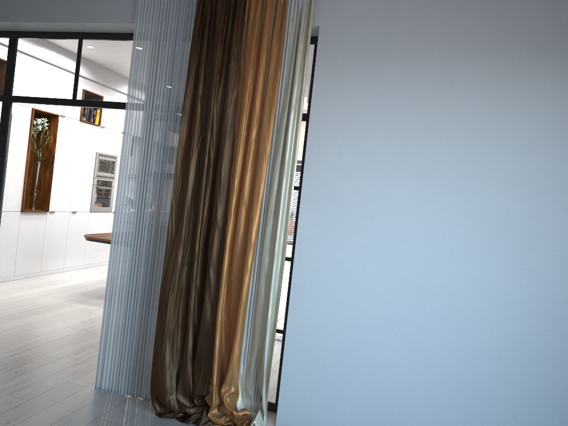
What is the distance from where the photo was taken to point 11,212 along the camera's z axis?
6612 mm

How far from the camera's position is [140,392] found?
3.53 meters

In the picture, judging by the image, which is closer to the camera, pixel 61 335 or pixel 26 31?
pixel 26 31

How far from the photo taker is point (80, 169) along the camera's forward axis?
25.7 feet

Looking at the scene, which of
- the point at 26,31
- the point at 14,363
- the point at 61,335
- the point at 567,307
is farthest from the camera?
the point at 61,335

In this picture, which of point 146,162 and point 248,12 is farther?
point 146,162

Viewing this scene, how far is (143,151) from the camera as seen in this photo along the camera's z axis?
3.56 meters

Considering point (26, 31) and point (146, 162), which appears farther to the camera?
point (26, 31)

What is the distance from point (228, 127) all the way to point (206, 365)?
161cm

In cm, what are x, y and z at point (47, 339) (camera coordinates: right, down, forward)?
(-218, 128, 454)

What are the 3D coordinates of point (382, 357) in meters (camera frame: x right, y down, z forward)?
(0.63, 1.00, 3.12)

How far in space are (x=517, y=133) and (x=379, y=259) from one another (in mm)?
1127

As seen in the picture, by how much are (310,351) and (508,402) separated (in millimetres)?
1225

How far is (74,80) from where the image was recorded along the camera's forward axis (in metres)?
4.04

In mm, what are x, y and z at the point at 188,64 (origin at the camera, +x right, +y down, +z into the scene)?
(-654, -926, 3361)

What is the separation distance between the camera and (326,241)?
3239mm

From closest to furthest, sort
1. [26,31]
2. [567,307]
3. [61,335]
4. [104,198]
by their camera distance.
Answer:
[567,307]
[26,31]
[61,335]
[104,198]

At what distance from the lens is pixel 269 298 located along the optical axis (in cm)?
317

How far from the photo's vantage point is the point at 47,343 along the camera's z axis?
14.6 ft

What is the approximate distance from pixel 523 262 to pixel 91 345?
3670mm

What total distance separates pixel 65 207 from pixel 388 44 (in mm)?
6126

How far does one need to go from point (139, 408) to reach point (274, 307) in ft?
3.82

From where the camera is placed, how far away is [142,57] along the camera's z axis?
3.59 metres
